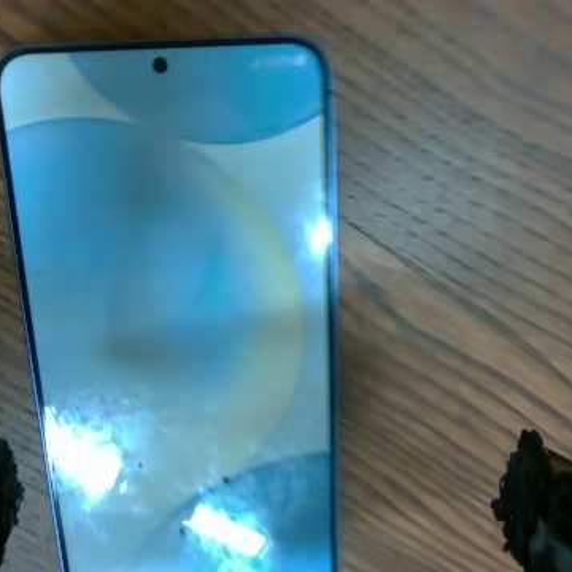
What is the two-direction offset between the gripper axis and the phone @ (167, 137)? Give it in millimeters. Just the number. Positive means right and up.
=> -22, 52
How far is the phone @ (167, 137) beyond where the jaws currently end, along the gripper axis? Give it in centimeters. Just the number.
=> 4.7
